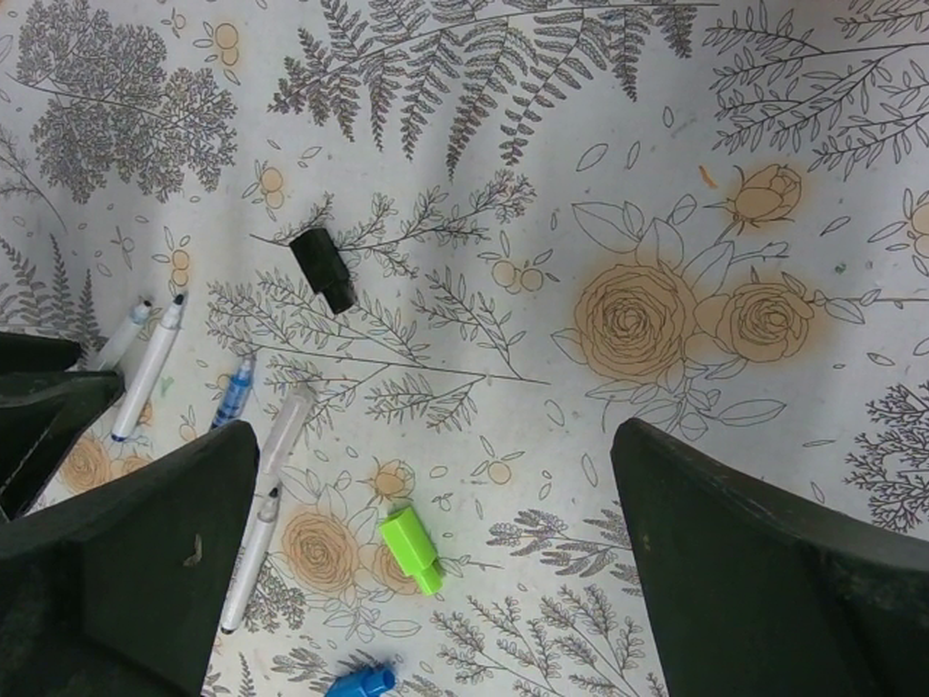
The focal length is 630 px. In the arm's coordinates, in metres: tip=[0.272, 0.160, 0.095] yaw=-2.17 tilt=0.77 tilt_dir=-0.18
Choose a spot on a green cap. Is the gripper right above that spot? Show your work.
Green cap: at (402, 533)
Going straight down, the gripper lands at: (527, 362)
Offset right in the image ~ -0.047 m
Offset up in the image ~ -0.072 m
Image right, in the arm's axes = (cos(yaw), sin(yaw)) = (cos(-2.17), sin(-2.17)) = (-0.564, -0.826)
Image up, in the arm's axes = (-sin(yaw), cos(yaw)) = (0.826, -0.564)
Move = offset right * image right + offset up * image up = -0.047 * (-0.564, -0.826) + (-0.072) * (0.826, -0.564) = (-0.033, 0.079) m
Goal = tip + move = (0.272, 0.160) + (-0.033, 0.079) = (0.239, 0.239) m
Distance to move = sqrt((-0.033)**2 + 0.079**2) = 0.086 m
Lined up (within 0.02 m)? 0.086 >= 0.02, so no
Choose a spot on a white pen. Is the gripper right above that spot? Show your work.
White pen: at (167, 327)
Going straight down, the gripper lands at: (527, 362)
Offset right in the image ~ -0.166 m
Offset up in the image ~ 0.007 m
Image right, in the arm's axes = (cos(yaw), sin(yaw)) = (cos(-2.17), sin(-2.17)) = (-0.564, -0.826)
Image up, in the arm's axes = (-sin(yaw), cos(yaw)) = (0.826, -0.564)
Move = offset right * image right + offset up * image up = -0.166 * (-0.564, -0.826) + 0.007 * (0.826, -0.564) = (0.099, 0.133) m
Goal = tip + move = (0.272, 0.160) + (0.099, 0.133) = (0.371, 0.293) m
Distance to move = sqrt(0.099**2 + 0.133**2) = 0.166 m
Lined up (within 0.02 m)? 0.166 >= 0.02, so no
